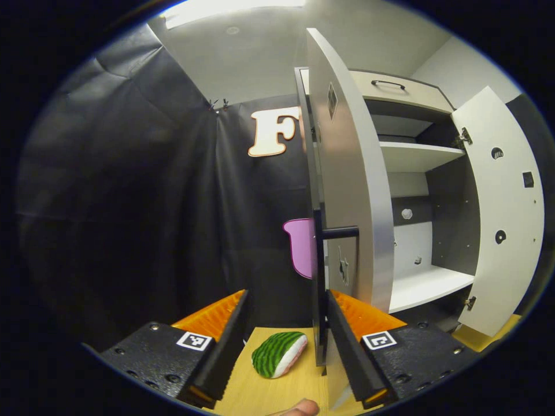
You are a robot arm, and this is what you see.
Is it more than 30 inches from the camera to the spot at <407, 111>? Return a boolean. False
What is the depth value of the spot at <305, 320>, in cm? 72.0 centimeters.
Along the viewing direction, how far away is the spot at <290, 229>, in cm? 74.3 centimeters.
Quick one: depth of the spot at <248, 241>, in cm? 76.8 centimeters.
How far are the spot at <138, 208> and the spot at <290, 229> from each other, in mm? 563 millimeters.
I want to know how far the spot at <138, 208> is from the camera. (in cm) 41.5 centimeters.
